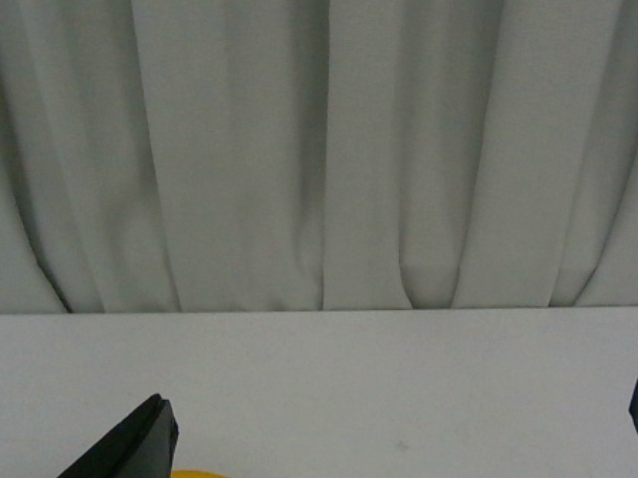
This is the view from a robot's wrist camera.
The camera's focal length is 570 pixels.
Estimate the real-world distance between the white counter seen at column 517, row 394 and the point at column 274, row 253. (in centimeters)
I get 25.3 cm.
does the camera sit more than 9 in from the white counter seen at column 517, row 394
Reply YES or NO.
YES
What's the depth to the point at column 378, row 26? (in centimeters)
40.5 cm from the camera.
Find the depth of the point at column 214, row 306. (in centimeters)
That's 58.3 cm.
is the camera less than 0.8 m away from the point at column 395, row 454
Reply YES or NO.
YES
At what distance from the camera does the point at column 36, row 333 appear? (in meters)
The depth is 0.566 m.
